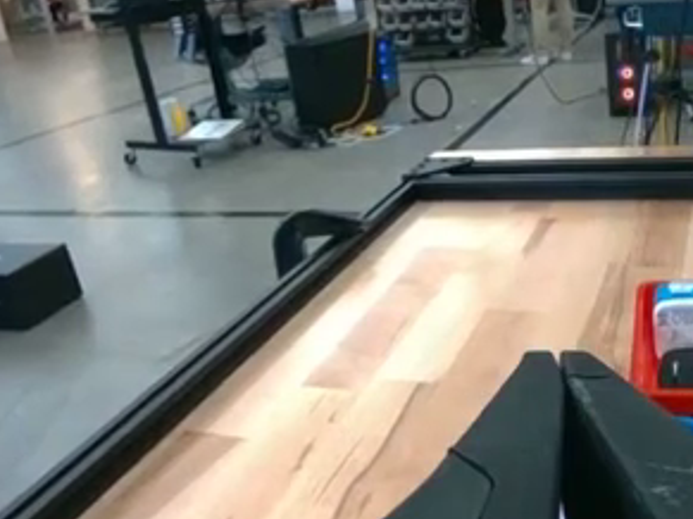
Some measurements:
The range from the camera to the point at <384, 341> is 0.523 meters.
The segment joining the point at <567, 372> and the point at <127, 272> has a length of 3.085 meters.
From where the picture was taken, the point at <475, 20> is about 4.941 meters away.
